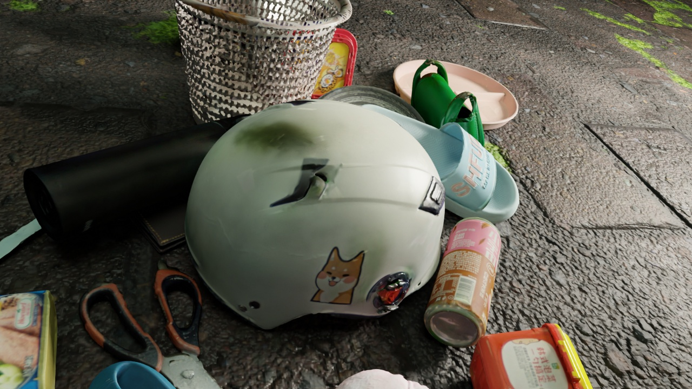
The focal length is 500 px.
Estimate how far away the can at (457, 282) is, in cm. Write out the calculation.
Edge pixels: (487, 220), (447, 345)
Physical span parallel to the image plane ~ 13.6 cm
Span in the image = sqrt((487 - 447)**2 + (345 - 220)**2) = 131 px
Distance = focal length * physical span / span in the image = 500 * 13.6 / 131 = 51.9 cm
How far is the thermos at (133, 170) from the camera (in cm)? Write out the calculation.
Edge pixels: (22, 176), (242, 117)
Physical span parallel to the image plane ~ 23.3 cm
Span in the image = sqrt((242 - 22)**2 + (176 - 117)**2) = 228 px
Distance = focal length * physical span / span in the image = 500 * 23.3 / 228 = 51.1 cm
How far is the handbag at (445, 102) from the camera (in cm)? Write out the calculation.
Edge pixels: (414, 75), (484, 143)
Physical span parallel to the image plane ~ 14.3 cm
Span in the image = sqrt((484 - 414)**2 + (143 - 75)**2) = 98 px
Distance = focal length * physical span / span in the image = 500 * 14.3 / 98 = 73.0 cm
